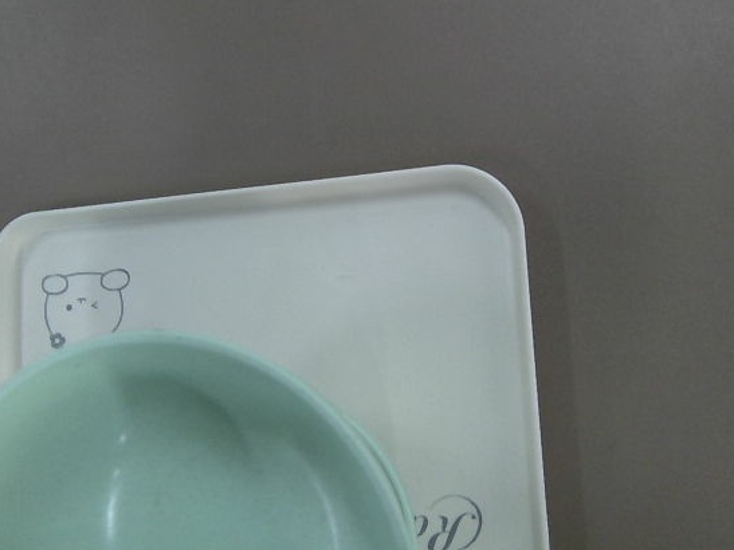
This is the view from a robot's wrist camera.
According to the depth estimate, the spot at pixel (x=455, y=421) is 29.7 cm from the camera.
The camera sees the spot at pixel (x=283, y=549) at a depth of 21.2 cm.
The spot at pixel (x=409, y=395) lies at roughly 30.3 cm from the camera.
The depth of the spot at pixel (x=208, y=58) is 34.6 cm.
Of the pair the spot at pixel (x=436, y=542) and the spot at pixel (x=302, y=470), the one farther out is the spot at pixel (x=436, y=542).
